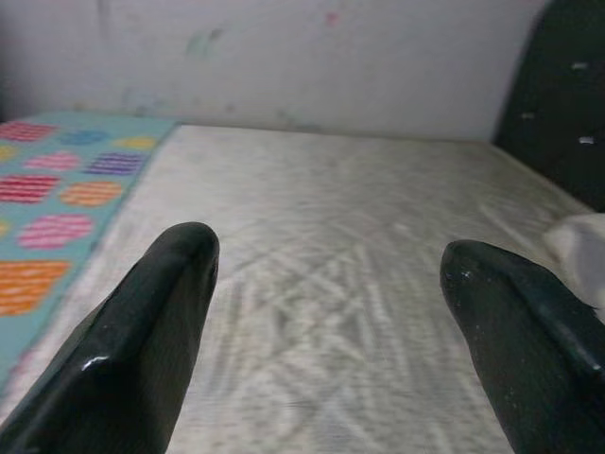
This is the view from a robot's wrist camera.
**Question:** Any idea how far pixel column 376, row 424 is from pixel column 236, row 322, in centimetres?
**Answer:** 25.6

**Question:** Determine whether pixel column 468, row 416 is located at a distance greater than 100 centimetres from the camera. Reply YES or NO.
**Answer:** NO.

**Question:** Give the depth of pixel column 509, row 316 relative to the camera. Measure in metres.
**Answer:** 0.073

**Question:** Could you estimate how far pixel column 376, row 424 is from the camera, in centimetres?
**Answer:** 48.9

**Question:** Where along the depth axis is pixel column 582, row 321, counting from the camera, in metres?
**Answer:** 0.063

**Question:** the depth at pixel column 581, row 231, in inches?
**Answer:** 31.4

